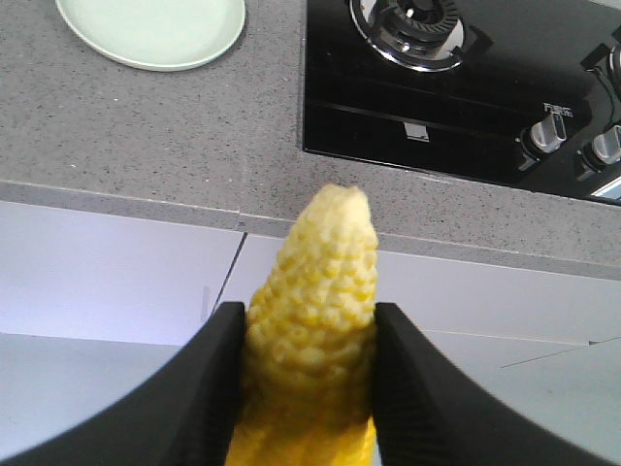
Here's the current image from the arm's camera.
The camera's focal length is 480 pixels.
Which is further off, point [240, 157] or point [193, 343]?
point [240, 157]

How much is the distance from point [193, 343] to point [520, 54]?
0.741 m

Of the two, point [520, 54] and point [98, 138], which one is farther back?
point [520, 54]

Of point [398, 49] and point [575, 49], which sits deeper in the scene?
point [575, 49]

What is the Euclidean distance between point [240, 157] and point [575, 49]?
0.580 m

